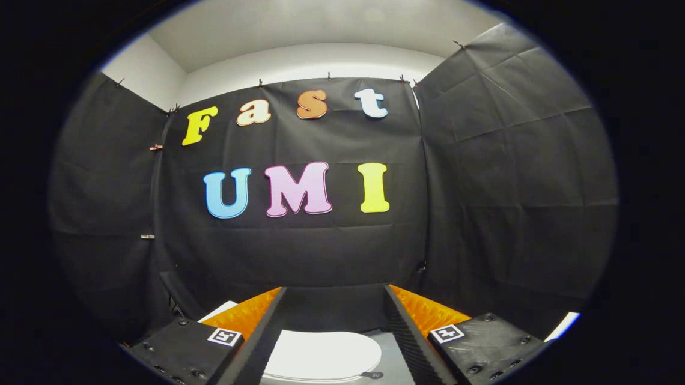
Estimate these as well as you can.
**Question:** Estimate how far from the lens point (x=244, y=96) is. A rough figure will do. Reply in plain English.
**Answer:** The estimated depth of point (x=244, y=96) from the camera is 1.11 m.

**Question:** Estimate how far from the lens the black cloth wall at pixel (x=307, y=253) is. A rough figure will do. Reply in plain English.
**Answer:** The estimated depth of the black cloth wall at pixel (x=307, y=253) from the camera is 1.00 m.

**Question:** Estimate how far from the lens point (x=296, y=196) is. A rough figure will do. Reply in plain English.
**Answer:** The estimated depth of point (x=296, y=196) from the camera is 1.03 m.

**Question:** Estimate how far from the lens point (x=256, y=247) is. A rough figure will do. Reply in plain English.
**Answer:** The estimated depth of point (x=256, y=247) from the camera is 0.99 m.

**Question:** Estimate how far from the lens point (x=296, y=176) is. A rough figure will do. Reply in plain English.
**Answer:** The estimated depth of point (x=296, y=176) from the camera is 1.04 m.

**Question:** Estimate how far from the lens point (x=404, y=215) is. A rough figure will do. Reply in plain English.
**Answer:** The estimated depth of point (x=404, y=215) from the camera is 1.04 m.

